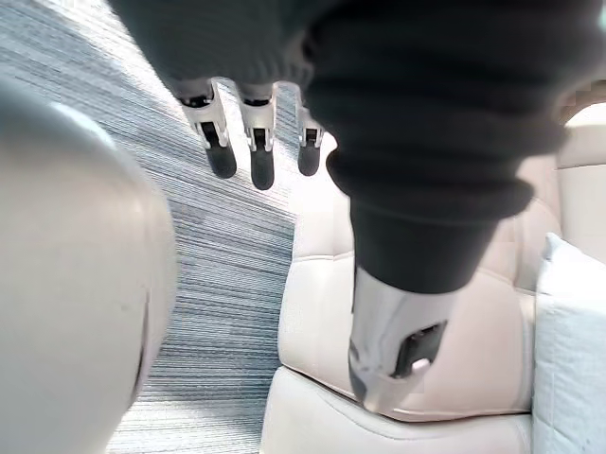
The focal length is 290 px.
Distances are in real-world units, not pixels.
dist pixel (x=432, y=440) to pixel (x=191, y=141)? The distance separating pixel (x=432, y=440) and pixel (x=191, y=141) is roughly 25.0 inches.
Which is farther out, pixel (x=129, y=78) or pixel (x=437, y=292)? Of pixel (x=129, y=78) and pixel (x=437, y=292), the one sitting further away is pixel (x=129, y=78).
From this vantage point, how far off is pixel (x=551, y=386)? The range from the camera to pixel (x=551, y=386) is 16.9 inches.
